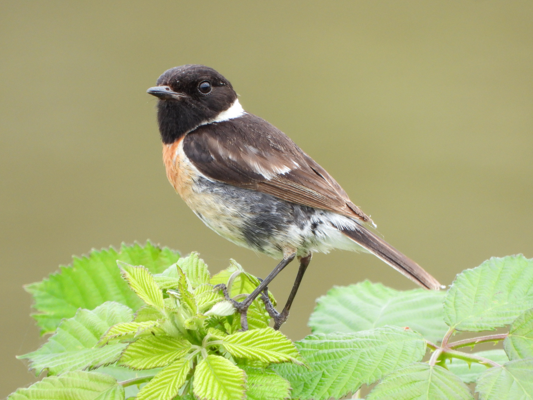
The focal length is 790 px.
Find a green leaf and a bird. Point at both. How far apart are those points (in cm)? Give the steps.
Green leaf: pixel (93, 283), depth ≈ 24.1 cm
Bird: pixel (257, 184), depth ≈ 28.6 cm
Difference across the image ≈ 5.9 cm
Depth difference = 28.6 - 24.1 = 4.5 cm
Straight-line distance = √(difference across the image² + depth difference²) = √(5.9² + 4.5²) = 7.4 cm
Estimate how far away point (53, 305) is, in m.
0.239
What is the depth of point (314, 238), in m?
0.286
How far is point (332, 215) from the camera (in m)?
0.288
